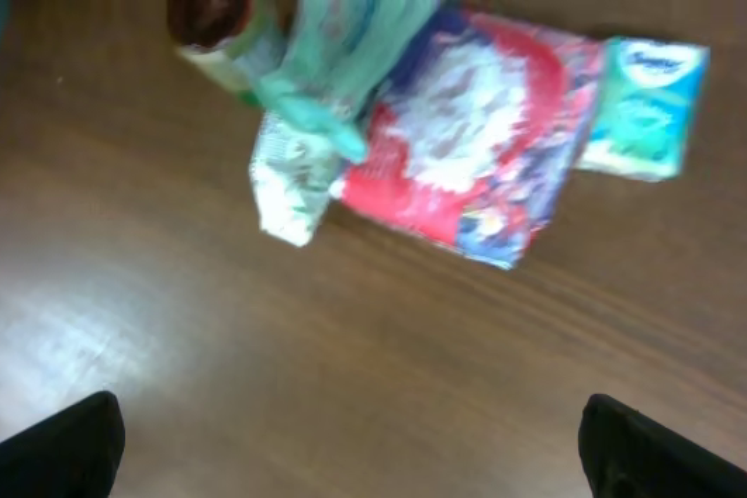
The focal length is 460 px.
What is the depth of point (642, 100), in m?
0.257
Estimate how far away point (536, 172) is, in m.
0.244
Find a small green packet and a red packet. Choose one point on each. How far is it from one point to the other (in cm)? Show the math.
Small green packet: at (646, 92), depth ≈ 25.7 cm
Red packet: at (470, 148), depth ≈ 25.3 cm
Offset in the image plane ≈ 10.7 cm
Depth offset = 25.7 − 25.3 = 0.4 cm
Distance = √(offset in the image plane² + depth offset²) = √(10.7² + 0.4²) = 10.7 cm
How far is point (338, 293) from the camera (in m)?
0.331
